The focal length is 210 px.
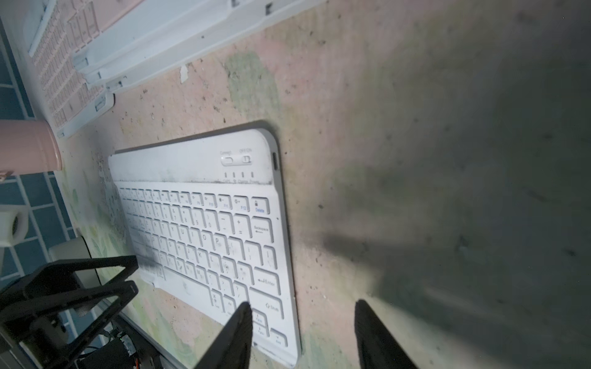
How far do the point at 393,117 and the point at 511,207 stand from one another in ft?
0.157

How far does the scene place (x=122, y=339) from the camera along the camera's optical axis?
36.2cm

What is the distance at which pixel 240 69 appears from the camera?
4.56 inches

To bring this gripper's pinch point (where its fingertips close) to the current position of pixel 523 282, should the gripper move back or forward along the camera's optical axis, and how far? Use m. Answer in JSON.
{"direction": "back", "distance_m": 0.024}

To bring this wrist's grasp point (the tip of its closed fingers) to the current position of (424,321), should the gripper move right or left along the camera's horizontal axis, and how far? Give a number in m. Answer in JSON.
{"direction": "right", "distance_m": 0.056}

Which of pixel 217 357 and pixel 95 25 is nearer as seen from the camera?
pixel 217 357

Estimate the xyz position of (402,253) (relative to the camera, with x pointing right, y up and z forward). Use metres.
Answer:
(0.046, -0.025, 0.091)

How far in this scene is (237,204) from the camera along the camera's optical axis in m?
0.138

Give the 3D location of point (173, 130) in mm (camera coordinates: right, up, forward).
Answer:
(-98, 45, 163)

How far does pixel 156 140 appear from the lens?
0.182 meters

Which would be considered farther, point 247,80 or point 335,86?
point 247,80

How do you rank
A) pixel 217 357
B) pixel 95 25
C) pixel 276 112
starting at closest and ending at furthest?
pixel 217 357
pixel 276 112
pixel 95 25

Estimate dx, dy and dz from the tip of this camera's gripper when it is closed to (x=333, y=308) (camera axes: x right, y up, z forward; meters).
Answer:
(0.019, -0.012, 0.023)

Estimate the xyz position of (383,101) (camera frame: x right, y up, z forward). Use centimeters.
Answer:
(3.4, 3.3, 8.2)

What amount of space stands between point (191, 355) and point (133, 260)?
129 millimetres

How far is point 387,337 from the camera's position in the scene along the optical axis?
71 mm

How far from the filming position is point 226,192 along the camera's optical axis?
14.2 centimetres

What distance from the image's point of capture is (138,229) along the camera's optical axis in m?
0.247

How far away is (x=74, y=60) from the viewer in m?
0.178

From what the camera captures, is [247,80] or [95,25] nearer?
[247,80]

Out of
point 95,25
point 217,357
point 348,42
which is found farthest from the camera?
point 95,25

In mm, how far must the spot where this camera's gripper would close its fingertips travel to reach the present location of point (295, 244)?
35

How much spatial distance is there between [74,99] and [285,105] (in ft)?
1.052

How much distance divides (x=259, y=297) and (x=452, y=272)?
4.67 inches

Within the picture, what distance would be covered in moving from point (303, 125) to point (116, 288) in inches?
9.01

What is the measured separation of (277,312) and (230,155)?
103mm

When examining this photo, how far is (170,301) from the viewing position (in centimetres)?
24.9
